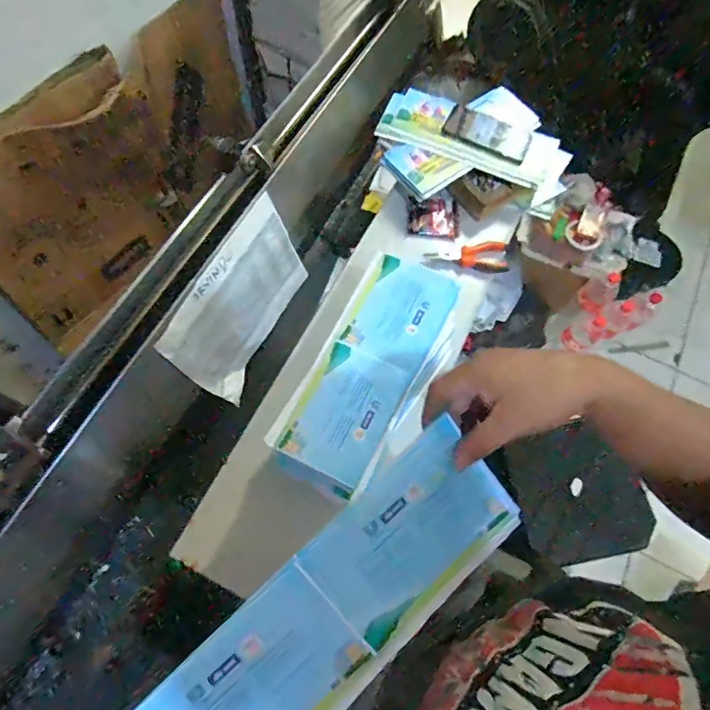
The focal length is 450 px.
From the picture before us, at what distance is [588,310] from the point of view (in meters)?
1.356

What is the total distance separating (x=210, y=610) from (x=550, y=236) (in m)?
1.221

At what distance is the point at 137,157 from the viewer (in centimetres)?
110.7

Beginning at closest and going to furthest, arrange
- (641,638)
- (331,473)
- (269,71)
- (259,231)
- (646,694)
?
(646,694), (641,638), (331,473), (259,231), (269,71)

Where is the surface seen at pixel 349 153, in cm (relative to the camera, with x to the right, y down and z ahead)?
(-1.3, -45.5, 102.6)

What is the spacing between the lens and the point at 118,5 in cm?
121.0

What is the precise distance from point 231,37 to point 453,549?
1.541 metres

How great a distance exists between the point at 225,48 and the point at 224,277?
41.89 inches

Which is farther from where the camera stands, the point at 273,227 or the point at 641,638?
the point at 273,227

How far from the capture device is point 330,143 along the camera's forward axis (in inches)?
37.85

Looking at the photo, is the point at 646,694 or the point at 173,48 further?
the point at 173,48

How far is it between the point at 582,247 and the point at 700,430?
1.062 metres

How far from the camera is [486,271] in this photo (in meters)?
0.828

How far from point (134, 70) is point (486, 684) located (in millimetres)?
1313

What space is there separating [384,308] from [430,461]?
0.933 ft

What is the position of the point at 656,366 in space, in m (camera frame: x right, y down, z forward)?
(0.993, 0.040, 1.499)

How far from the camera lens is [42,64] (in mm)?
1178

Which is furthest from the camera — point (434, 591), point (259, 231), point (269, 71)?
point (269, 71)

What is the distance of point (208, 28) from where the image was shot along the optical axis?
1315mm

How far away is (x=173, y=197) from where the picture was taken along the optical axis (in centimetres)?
122.6

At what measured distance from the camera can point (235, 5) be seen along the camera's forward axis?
1281 millimetres

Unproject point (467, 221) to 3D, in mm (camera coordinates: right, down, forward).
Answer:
(214, -254, 863)

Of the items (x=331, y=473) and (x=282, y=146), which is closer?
(x=331, y=473)
